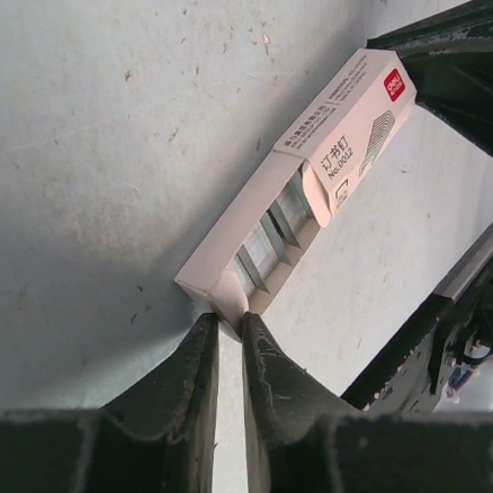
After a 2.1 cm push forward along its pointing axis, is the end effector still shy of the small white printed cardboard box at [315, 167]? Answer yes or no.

yes

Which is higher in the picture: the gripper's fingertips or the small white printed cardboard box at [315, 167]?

the small white printed cardboard box at [315, 167]

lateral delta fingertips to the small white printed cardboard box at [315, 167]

2.6 cm right

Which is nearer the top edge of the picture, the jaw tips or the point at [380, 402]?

the jaw tips

